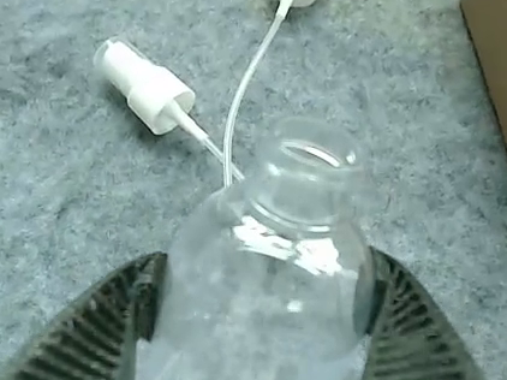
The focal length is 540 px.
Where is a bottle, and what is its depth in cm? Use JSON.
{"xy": [264, 313], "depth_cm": 12.0}
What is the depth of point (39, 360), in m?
0.087
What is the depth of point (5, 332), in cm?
19.9
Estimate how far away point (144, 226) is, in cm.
21.3
